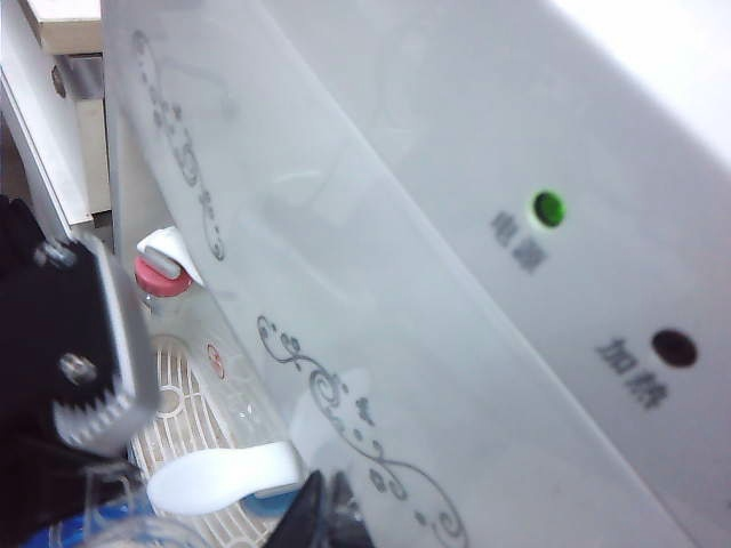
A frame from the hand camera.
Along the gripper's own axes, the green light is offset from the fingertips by 34 millimeters right, 51 millimeters up and 5 millimeters forward.
